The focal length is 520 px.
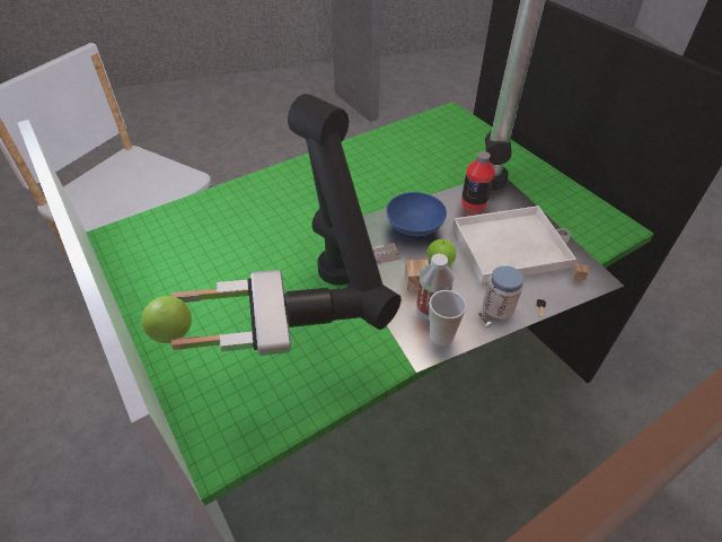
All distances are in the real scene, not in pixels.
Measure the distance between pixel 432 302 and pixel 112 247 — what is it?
0.744 meters

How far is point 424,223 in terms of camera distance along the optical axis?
1251 millimetres

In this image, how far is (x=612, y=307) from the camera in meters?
1.588

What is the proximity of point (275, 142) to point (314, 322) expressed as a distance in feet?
7.139

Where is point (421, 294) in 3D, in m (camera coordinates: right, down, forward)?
(0.117, 0.045, 1.019)

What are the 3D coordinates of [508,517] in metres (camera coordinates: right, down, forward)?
(0.426, 0.713, 1.517)

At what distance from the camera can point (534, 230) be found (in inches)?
48.60

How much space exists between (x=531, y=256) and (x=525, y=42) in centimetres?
45.2

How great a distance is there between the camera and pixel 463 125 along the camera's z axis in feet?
5.110

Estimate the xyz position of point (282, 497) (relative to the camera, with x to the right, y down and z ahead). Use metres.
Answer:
(-0.233, 0.671, 1.555)

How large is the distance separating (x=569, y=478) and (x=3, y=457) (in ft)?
5.735

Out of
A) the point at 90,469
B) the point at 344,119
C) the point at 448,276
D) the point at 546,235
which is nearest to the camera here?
the point at 344,119

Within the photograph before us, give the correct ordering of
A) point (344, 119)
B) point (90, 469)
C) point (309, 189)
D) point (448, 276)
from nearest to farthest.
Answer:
1. point (344, 119)
2. point (448, 276)
3. point (309, 189)
4. point (90, 469)

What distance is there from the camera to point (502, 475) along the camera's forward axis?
5.251 ft

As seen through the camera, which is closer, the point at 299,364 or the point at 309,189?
the point at 299,364

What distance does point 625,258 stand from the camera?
4.831 feet

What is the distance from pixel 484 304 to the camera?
1.059 meters

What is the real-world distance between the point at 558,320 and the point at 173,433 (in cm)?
137.1

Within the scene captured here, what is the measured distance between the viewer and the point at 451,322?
0.946m

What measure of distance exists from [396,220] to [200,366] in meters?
0.556

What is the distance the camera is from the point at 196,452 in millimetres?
867

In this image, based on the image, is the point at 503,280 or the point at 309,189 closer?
the point at 503,280

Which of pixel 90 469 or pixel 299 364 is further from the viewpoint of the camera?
pixel 90 469
